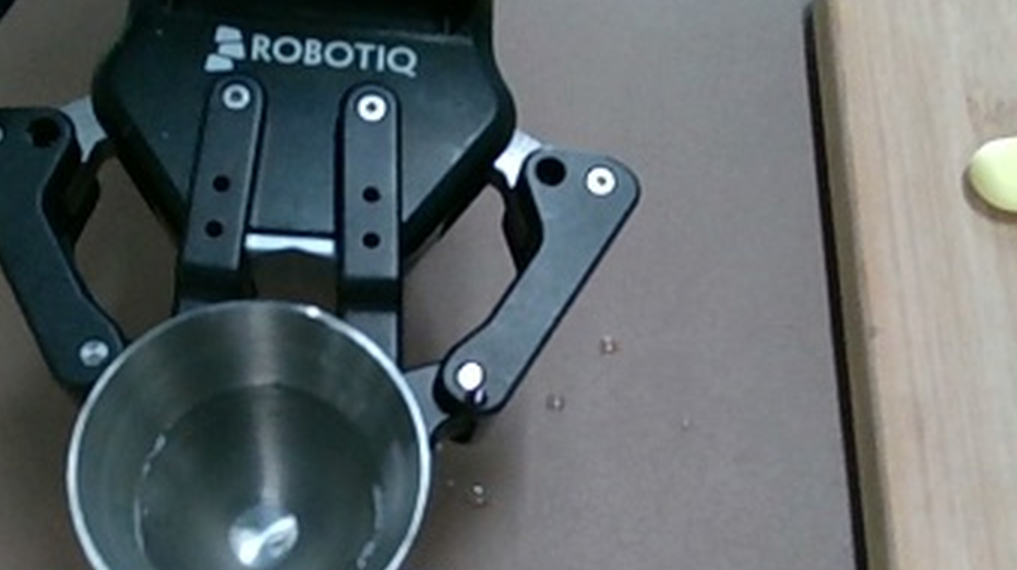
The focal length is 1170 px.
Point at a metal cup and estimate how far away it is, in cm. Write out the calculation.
Pixel: (247, 475)
Edge pixels: (70, 474), (427, 474)
Size in the image = 427 - 70 = 357 px
Real size ≈ 4.5 cm
Depth = focal length × real size / size in the image = 1170 × 4.5 / 357 = 14.7 cm
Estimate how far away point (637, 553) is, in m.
0.286
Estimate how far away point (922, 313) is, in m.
0.293
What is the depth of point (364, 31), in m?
0.203
